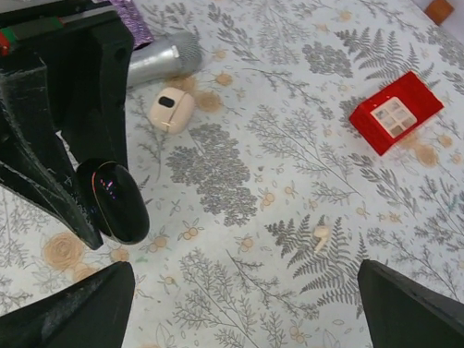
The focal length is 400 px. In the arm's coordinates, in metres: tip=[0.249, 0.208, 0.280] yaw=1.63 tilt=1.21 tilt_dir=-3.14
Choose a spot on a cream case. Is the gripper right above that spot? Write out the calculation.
Cream case: at (170, 108)
Going straight down, the gripper lands at: (214, 326)
Gap right in the image ≈ -0.055 m
Gap up in the image ≈ 0.237 m
Image right, in the arm's axes = (cos(yaw), sin(yaw)) = (cos(1.63), sin(1.63)) = (-0.059, 0.998)
Image up, in the arm's axes = (-sin(yaw), cos(yaw)) = (-0.998, -0.059)
Move = gap right * image right + gap up * image up = -0.055 * (-0.059, 0.998) + 0.237 * (-0.998, -0.059) = (-0.233, -0.069) m
Target = tip + move = (0.249, 0.208) + (-0.233, -0.069) = (0.016, 0.139) m
Length of the move = sqrt((-0.233)^2 + (-0.069)^2) = 0.243 m
Lined up (within 0.02 m)? 0.243 >= 0.02, so no
